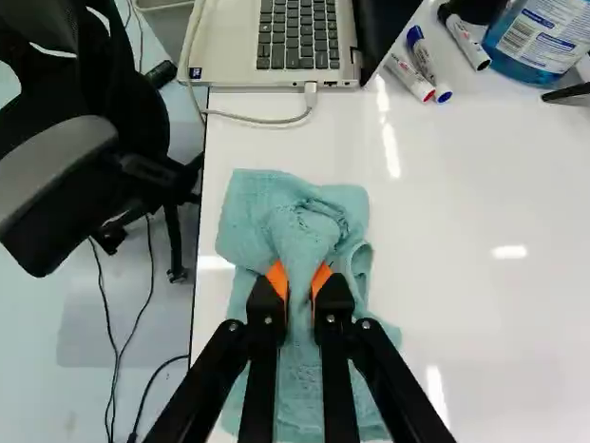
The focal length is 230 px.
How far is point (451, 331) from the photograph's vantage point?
7.59 inches

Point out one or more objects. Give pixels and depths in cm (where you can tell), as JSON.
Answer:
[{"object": "markers", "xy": [468, 44], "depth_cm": 29.2}, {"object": "office chair", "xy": [46, 178], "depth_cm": 30.4}, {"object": "pale cable", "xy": [258, 119]}, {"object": "laptop", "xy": [235, 39], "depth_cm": 29.7}, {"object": "green towel", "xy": [302, 209]}, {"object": "counter", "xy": [502, 343], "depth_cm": 18.9}]

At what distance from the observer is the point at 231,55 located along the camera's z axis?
0.289m

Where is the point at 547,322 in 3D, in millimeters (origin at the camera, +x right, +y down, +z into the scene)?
(233, 93, 193)

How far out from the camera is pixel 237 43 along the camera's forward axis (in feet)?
0.968

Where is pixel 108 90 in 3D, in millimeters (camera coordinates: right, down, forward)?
(-310, -218, 385)

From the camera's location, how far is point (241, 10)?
0.315m

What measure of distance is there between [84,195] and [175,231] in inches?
18.17

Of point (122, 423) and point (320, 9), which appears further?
point (122, 423)

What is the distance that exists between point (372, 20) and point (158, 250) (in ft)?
3.561

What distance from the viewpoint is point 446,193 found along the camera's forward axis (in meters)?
0.236

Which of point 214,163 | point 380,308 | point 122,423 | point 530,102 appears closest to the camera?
point 380,308

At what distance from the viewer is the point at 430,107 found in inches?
10.77

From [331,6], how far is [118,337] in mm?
1236

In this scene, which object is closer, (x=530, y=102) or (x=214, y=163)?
(x=214, y=163)

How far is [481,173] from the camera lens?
0.800 feet

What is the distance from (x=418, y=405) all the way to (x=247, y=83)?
32.3 centimetres

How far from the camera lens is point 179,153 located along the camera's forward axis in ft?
3.860
